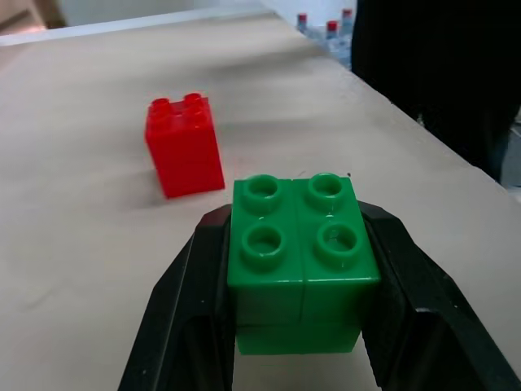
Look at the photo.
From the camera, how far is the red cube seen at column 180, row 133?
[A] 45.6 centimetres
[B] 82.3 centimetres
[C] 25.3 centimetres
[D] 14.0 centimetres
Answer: D
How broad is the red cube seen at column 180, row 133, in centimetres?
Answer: 2.9 centimetres
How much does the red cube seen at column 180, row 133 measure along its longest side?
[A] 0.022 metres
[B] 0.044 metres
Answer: B
